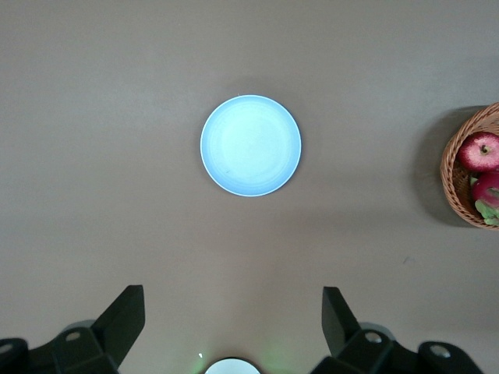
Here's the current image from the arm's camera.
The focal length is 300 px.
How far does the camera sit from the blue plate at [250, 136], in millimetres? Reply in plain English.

The camera sees the blue plate at [250, 136] at a depth of 614 mm.

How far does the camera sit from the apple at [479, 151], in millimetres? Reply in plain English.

The camera sees the apple at [479, 151] at a depth of 528 mm.

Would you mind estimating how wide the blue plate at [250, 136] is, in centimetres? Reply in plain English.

The real-world width of the blue plate at [250, 136] is close to 19.9 cm.

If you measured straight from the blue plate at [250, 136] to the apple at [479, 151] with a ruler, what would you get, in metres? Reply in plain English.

The distance separating the blue plate at [250, 136] and the apple at [479, 151] is roughly 0.414 m.

